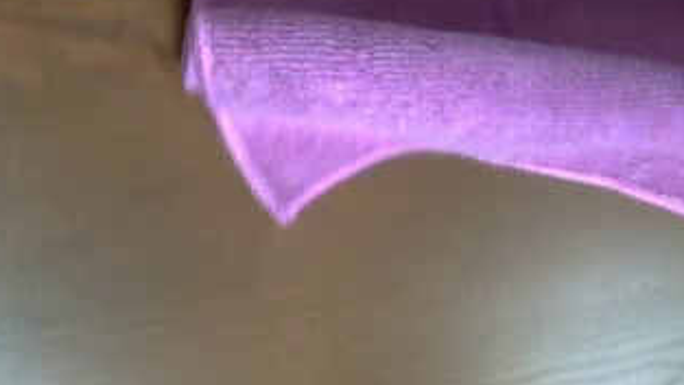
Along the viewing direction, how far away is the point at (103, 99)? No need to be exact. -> Somewhere near 22 cm.
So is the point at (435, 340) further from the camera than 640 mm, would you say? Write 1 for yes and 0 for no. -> 0
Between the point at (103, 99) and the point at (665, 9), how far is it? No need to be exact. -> I'd say 26 cm.
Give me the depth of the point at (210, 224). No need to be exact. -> Looks like 25 cm.
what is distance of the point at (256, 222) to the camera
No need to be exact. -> 26 cm.
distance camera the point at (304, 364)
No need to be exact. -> About 28 cm from the camera.
